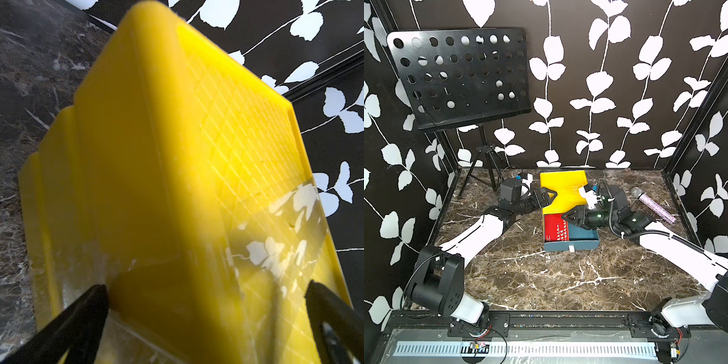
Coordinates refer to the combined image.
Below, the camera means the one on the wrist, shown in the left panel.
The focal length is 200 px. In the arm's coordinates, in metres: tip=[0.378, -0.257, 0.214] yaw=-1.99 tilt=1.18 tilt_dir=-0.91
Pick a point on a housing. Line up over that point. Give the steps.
Housing: pixel (185, 189)
Going straight down, the gripper lands at: (59, 291)
Gap right in the picture ≈ -0.040 m (measured parallel to the ground, though from here the point appears right of the landing spot)
Gap up in the picture ≈ 0.028 m
Picture right, in the arm's axes = (cos(yaw), sin(yaw)) = (cos(-1.99), sin(-1.99)) = (-0.407, -0.913)
Picture up, in the arm's axes = (-sin(yaw), cos(yaw)) = (0.913, -0.407)
Move = gap right · picture right + gap up · picture up = -0.040 · (-0.407, -0.913) + 0.028 · (0.913, -0.407) = (0.042, 0.025) m
Goal = tip + move = (0.378, -0.257) + (0.042, 0.025) = (0.420, -0.232) m
Distance to move = √(0.042² + 0.025²) = 0.049 m
Lined up already (within 0.02 m)? 0.049 ≥ 0.02, so no
